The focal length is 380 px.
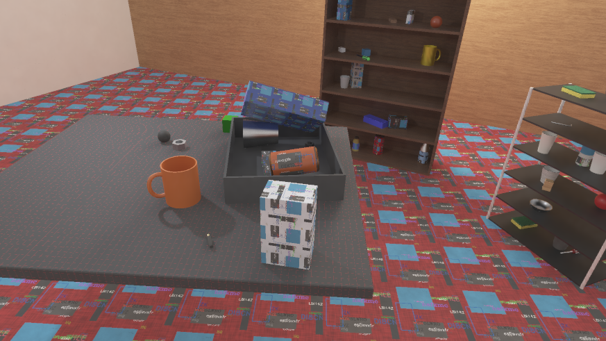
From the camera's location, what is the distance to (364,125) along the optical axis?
105.26 inches

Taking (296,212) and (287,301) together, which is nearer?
(296,212)

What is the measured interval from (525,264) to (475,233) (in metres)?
0.272

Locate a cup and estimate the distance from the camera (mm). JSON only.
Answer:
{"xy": [259, 133], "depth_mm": 1162}

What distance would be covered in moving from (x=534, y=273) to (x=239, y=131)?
1.527 metres

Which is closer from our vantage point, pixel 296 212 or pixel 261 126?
pixel 296 212

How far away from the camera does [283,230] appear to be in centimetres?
71.1

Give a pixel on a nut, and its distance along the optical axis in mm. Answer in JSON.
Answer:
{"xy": [179, 144], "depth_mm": 1175}

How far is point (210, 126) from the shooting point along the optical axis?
4.458 ft

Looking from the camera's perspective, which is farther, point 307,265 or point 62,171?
point 62,171

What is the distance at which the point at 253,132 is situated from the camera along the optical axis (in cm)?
115.8

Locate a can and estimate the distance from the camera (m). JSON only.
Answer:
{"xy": [294, 162], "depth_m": 0.934}

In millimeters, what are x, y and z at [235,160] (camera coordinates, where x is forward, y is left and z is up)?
(1136, 204, 31)

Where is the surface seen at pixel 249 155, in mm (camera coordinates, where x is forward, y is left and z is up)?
(1164, 166, 45)

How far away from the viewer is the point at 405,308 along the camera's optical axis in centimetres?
157.2

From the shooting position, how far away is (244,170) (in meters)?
1.083

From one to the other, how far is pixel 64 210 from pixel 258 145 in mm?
548

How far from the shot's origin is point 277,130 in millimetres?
1176

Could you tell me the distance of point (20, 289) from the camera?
1.579m

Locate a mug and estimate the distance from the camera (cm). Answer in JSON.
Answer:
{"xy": [178, 183], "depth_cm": 87.9}

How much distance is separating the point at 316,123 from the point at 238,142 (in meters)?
0.285
